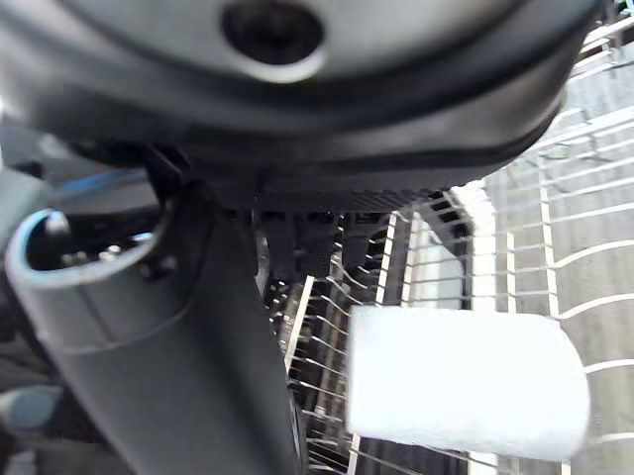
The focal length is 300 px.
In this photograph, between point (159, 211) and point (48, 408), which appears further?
point (48, 408)

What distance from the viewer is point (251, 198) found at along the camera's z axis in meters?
0.073

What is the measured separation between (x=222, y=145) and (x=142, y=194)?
16mm

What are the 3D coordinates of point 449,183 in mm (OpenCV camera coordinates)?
(30, -14, 67)

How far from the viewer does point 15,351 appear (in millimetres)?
141

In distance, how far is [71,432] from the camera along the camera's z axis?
15.7cm

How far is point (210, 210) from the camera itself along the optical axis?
0.205 ft

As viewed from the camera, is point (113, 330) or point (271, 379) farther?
point (271, 379)

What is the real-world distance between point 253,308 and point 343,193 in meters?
0.037

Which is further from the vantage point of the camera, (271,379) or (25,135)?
(271,379)

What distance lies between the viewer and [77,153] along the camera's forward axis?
0.166ft

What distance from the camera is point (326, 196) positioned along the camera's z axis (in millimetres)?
79

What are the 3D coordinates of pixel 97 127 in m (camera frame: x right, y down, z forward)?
(-0.035, -0.020, 0.048)

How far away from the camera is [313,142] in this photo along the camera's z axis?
0.055 metres

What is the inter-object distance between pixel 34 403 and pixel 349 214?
0.182 m

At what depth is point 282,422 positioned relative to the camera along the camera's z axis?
3.37 inches

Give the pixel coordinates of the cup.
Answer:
(461, 381)

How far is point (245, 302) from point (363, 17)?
58 mm
